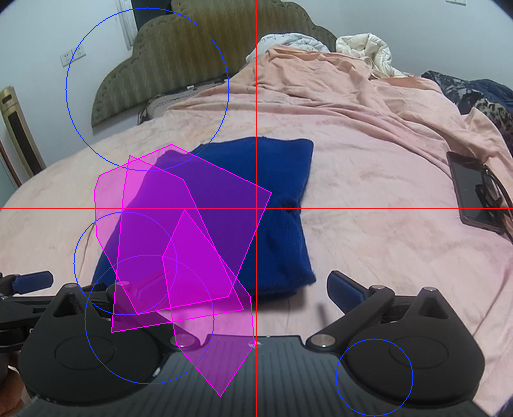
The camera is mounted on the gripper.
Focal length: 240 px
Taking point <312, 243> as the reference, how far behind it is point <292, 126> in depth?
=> 0.197 metres.
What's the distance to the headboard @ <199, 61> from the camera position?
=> 1.329 metres.
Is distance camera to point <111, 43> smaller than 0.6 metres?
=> No.
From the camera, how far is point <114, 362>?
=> 0.042 metres.
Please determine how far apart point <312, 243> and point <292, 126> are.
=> 0.273 metres.
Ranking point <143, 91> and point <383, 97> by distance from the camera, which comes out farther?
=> Point <143, 91>.
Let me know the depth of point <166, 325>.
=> 0.063 metres.
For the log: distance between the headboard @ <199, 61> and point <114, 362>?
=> 1.695 metres.
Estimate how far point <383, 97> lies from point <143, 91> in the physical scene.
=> 1.398 metres.
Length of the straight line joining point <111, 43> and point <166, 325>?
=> 1.707 metres.
